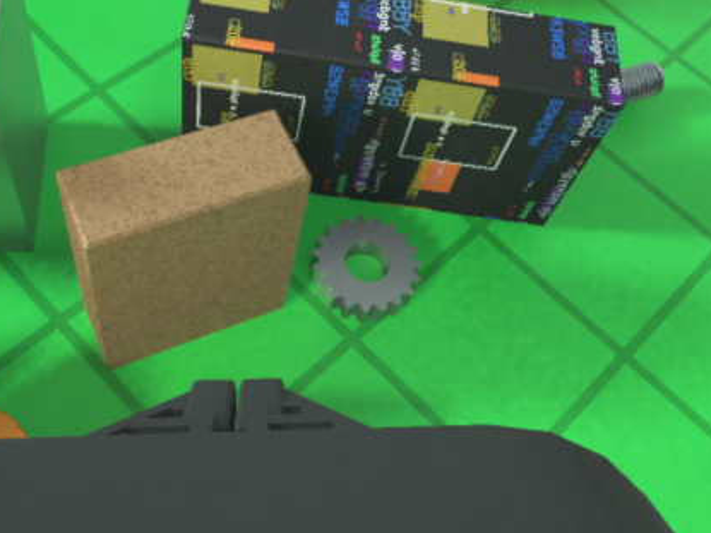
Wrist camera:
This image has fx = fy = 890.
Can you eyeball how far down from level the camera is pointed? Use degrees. 60 deg.
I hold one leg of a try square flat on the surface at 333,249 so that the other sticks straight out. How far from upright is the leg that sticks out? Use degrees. 0 deg.
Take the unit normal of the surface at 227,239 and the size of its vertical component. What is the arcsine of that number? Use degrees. 0 deg.
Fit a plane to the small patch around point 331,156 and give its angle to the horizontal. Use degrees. 90 deg.
